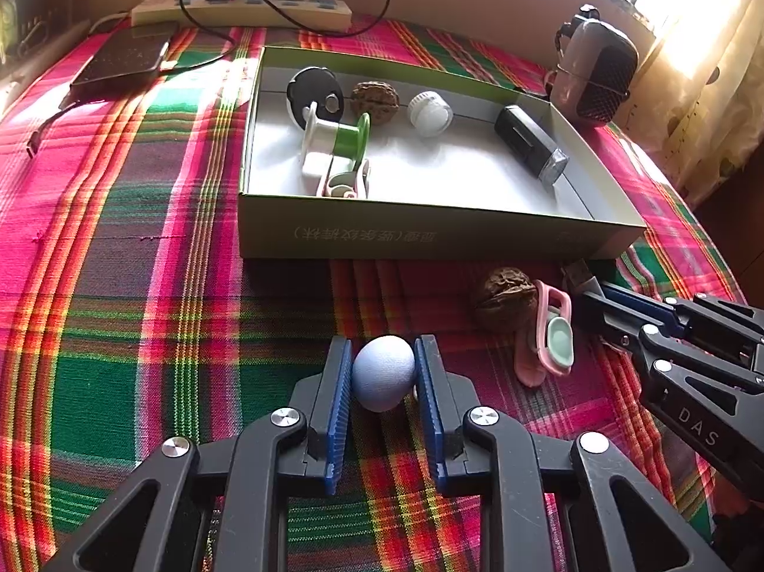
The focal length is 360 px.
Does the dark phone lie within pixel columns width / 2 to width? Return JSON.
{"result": "no"}
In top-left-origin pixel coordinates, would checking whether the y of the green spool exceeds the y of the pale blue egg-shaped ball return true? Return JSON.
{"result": "no"}
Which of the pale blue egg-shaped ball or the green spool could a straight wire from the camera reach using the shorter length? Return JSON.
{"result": "the pale blue egg-shaped ball"}
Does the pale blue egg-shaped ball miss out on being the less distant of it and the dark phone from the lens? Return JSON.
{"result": "no"}
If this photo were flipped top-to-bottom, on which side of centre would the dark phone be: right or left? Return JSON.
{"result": "left"}
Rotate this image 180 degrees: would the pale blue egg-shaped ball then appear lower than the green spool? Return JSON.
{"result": "no"}
